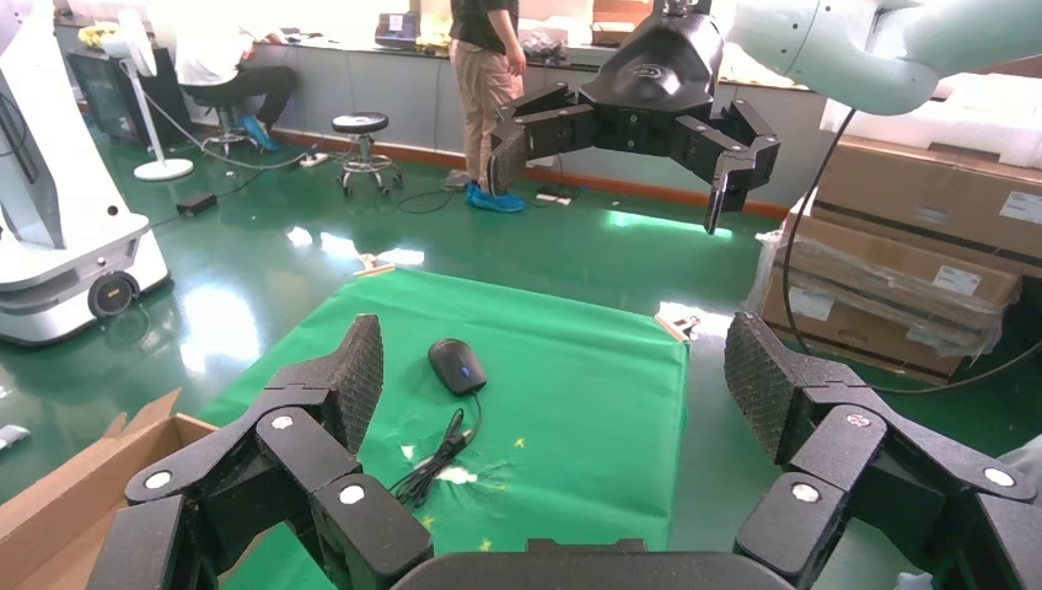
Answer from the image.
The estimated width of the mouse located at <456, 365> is 5.7 cm.
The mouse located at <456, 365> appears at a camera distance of 70.9 cm.
